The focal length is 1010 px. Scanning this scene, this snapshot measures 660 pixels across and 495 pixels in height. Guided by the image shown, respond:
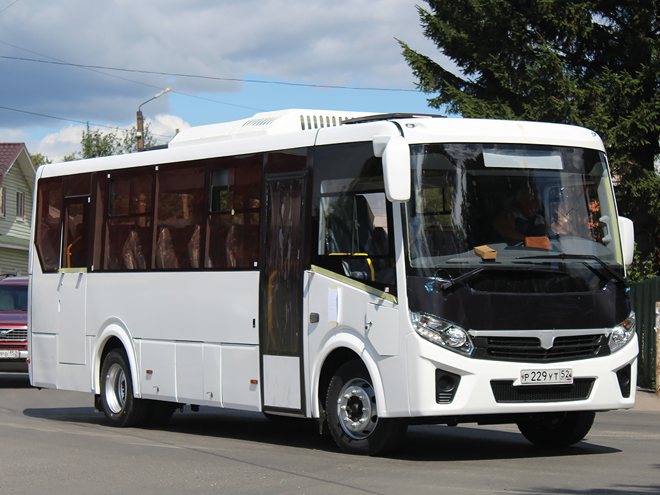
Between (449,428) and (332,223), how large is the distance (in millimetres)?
4165

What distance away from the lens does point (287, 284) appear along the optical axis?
1020cm

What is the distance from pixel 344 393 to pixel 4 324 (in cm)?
1186

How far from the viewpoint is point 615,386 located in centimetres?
911

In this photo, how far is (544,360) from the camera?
28.9ft

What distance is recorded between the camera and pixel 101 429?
41.2ft

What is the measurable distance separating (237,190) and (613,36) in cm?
1869

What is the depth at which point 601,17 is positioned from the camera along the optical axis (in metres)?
26.8

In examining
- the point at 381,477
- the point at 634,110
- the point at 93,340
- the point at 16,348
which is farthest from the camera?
the point at 634,110

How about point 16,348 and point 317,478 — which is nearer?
point 317,478

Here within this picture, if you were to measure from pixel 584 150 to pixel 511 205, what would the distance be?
1.17 metres

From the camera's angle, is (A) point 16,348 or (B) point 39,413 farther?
(A) point 16,348

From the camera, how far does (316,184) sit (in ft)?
32.7

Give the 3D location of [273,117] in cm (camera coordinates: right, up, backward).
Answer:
(-64, 146, -1136)

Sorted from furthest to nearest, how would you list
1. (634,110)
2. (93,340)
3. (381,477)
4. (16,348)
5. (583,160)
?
(634,110) → (16,348) → (93,340) → (583,160) → (381,477)

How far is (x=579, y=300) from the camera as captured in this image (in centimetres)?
898

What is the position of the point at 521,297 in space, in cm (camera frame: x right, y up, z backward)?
(166, -44, -878)

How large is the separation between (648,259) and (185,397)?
59.8ft

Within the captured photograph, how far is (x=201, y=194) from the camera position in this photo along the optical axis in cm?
1152

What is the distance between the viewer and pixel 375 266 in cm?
915

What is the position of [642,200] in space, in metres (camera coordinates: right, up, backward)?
(7.90, 1.19, -25.47)

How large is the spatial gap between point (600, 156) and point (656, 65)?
1589 centimetres

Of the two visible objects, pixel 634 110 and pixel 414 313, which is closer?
pixel 414 313
